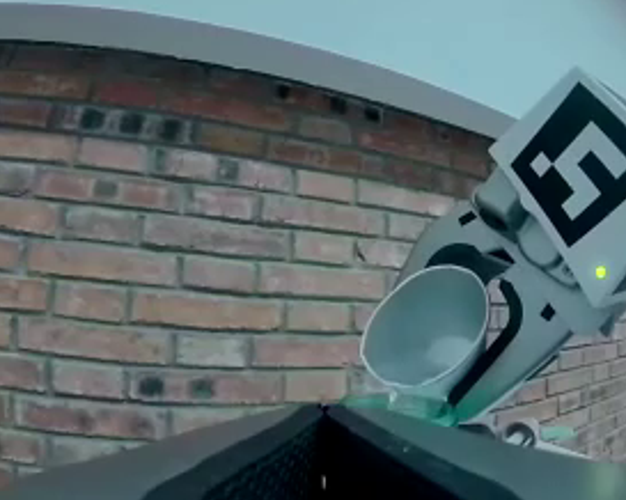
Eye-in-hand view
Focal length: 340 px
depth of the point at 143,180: 515 mm.
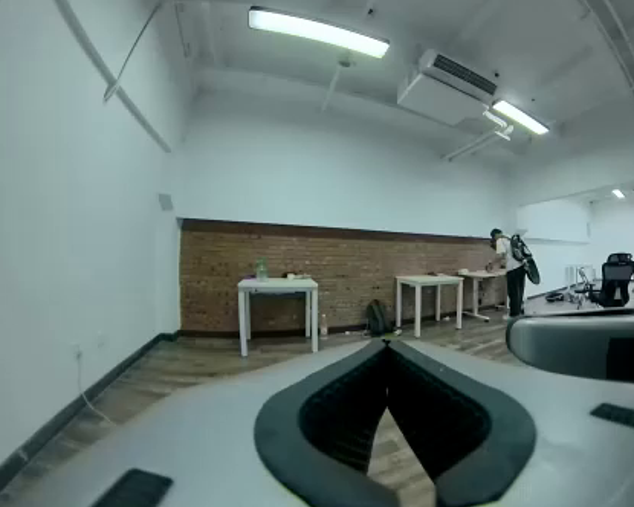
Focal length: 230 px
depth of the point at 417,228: 3240 mm.
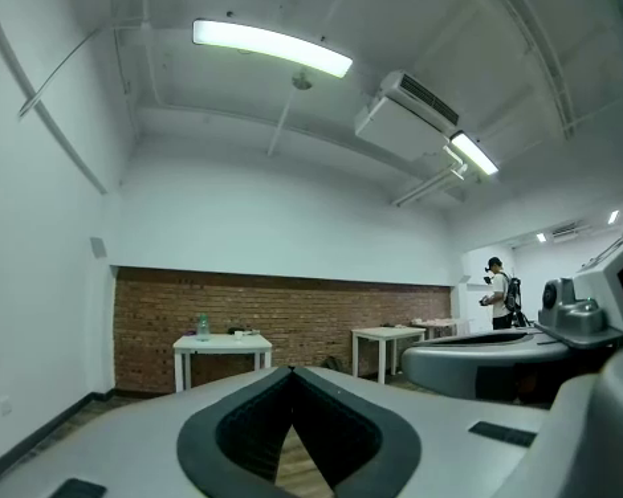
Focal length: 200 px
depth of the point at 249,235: 2190 mm.
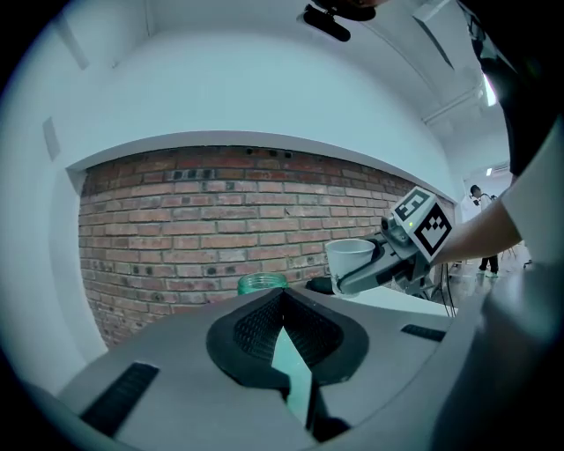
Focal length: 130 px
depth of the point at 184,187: 480 mm.
